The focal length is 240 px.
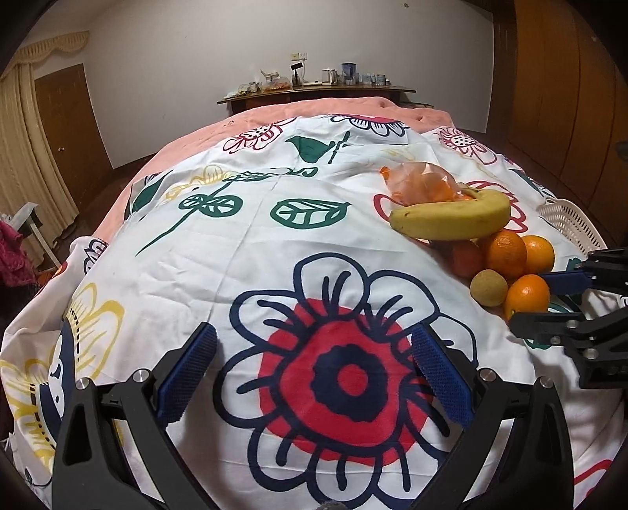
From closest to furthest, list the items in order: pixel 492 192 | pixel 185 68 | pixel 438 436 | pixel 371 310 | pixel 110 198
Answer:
1. pixel 438 436
2. pixel 371 310
3. pixel 492 192
4. pixel 185 68
5. pixel 110 198

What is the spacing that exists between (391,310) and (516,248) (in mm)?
112

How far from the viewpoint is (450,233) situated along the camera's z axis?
14.8cm

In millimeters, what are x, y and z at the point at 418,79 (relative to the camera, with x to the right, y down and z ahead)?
(1310, -2160, 2125)

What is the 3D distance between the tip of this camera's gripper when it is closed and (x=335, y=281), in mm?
29

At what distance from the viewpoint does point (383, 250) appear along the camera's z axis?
0.521 feet

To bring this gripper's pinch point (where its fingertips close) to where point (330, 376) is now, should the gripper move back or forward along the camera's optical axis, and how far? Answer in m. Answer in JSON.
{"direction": "back", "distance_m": 0.020}

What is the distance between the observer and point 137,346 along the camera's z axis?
0.10 m

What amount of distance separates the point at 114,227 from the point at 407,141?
2.810 feet

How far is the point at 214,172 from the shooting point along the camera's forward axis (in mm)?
503

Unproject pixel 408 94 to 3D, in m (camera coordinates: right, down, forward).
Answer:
(1.188, -1.991, 2.285)

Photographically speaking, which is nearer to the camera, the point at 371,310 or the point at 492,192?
the point at 371,310

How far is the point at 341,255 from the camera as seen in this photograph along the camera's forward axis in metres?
0.16

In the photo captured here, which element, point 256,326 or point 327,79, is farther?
point 327,79

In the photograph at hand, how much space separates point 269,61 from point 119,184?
252.4 cm

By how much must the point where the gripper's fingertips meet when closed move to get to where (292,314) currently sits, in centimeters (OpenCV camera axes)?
(-1.0, -0.4, -0.1)

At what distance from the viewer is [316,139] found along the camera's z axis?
18.47 inches

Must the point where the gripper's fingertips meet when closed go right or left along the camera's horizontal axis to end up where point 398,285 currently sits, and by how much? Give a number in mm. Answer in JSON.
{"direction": "right", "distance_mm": 55}

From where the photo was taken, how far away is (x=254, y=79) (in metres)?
2.17

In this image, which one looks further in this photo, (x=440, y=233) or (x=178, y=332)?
(x=440, y=233)

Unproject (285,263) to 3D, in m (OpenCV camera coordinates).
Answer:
(-0.016, 0.004, 0.150)

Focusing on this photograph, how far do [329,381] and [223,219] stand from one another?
13.5 centimetres

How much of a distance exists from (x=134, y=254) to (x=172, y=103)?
10.697ft

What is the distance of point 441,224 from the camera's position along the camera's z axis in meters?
0.15

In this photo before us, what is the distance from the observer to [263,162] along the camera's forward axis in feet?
1.64

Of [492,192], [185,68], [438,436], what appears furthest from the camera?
[185,68]

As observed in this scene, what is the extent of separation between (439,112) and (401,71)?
1.65m
